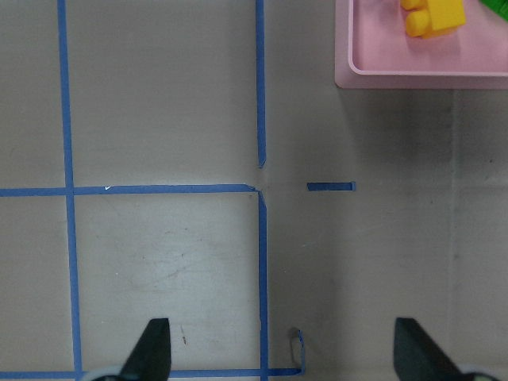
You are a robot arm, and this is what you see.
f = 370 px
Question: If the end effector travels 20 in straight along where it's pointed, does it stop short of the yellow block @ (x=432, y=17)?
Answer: no

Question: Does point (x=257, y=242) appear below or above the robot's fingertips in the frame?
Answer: above

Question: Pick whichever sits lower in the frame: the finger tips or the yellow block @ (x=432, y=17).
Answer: the finger tips

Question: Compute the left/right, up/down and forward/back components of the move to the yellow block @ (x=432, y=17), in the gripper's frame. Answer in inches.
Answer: right by 7.2 in, up by 8.7 in, forward by 10.9 in

